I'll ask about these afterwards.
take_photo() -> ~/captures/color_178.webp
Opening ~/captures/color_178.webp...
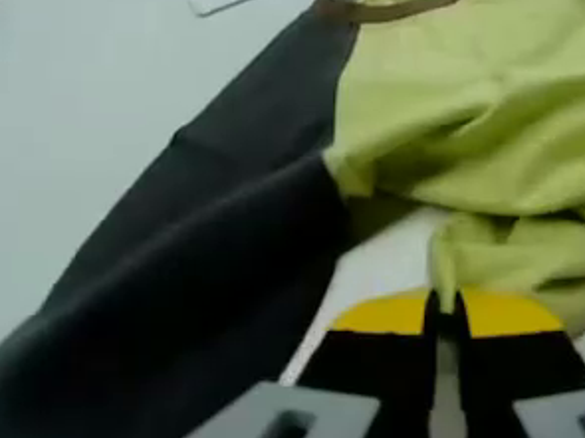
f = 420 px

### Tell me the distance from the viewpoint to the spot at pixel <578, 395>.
6.0 cm

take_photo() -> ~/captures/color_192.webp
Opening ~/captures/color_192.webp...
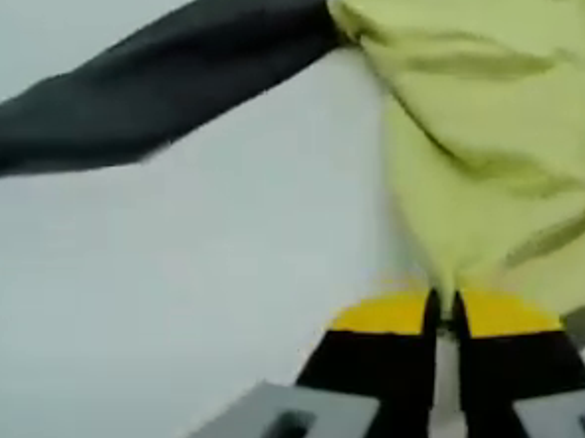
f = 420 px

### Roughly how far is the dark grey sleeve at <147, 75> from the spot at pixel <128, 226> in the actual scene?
10.3 cm

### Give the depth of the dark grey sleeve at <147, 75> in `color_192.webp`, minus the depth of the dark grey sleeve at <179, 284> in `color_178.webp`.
9.8 cm

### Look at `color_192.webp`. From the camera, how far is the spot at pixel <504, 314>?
9.4 cm

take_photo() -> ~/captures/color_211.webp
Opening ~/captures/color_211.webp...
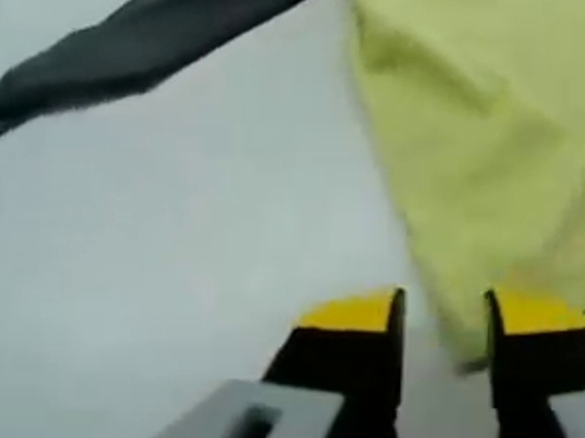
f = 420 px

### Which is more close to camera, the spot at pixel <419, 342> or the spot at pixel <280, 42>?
The spot at pixel <419, 342>

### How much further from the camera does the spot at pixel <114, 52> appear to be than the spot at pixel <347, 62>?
5.2 cm

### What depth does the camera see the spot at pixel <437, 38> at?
19.6 cm

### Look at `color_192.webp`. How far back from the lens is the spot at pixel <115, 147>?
23.0 cm

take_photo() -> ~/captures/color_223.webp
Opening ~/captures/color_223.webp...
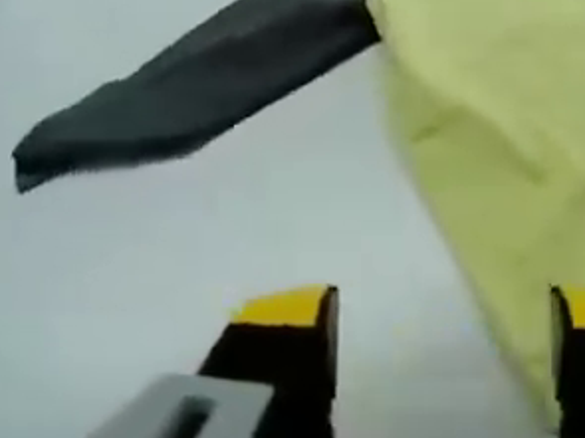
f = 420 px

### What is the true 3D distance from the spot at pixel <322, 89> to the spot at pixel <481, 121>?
9.7 cm

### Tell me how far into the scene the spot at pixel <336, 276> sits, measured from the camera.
18.5 cm

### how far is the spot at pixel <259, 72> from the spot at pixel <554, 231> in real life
20.2 cm

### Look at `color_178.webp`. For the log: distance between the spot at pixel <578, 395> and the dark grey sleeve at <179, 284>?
13.1 cm

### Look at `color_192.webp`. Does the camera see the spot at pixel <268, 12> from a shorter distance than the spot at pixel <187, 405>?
No

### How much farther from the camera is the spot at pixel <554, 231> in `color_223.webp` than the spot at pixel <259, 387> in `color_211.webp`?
7.6 cm

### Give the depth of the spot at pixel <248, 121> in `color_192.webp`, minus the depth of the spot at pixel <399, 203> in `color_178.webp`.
6.9 cm

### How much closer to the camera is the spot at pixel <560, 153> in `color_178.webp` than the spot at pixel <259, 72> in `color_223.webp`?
13.8 cm

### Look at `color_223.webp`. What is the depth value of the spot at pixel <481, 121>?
19.4 cm

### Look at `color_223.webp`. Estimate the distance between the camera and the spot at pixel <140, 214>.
23.9 cm

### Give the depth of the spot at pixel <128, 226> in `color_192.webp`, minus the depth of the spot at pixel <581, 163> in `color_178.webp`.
8.0 cm

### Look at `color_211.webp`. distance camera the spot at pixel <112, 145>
22.8 cm

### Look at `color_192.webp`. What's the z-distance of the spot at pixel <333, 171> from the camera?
20.9 cm

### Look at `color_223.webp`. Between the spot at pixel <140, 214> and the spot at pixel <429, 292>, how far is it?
16.6 cm

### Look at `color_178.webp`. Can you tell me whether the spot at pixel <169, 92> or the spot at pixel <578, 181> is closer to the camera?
The spot at pixel <578, 181>

